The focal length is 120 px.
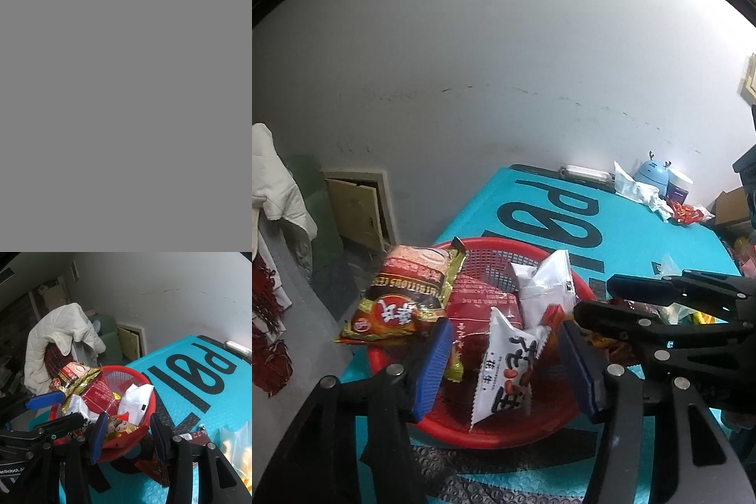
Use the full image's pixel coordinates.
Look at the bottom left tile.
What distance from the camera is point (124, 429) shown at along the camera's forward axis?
0.130m

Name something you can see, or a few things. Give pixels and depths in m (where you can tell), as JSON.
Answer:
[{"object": "brown wrapper", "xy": [197, 436], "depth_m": 0.123}, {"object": "flat dark red packet", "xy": [156, 471], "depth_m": 0.105}, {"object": "teal mat", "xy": [238, 403]}]

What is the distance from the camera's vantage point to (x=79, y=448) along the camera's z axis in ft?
0.195

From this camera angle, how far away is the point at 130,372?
0.214 metres

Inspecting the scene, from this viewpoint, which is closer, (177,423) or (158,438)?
(158,438)

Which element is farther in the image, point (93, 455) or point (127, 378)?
point (127, 378)

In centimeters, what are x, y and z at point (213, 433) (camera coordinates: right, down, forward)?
(14.7, 9.1, 14.3)

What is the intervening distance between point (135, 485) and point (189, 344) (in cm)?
40.8

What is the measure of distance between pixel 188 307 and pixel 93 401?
1.804 feet

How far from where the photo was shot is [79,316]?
50.7 centimetres

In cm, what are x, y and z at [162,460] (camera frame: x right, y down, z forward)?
(2.3, 5.1, 5.9)

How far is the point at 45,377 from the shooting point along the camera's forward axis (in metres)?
0.666

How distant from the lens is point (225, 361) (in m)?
0.263

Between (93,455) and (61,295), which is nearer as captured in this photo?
(93,455)

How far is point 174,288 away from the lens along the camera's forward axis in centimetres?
41.7

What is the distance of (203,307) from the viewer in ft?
1.179

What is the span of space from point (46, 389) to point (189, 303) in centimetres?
99.0

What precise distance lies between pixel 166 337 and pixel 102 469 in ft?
2.315
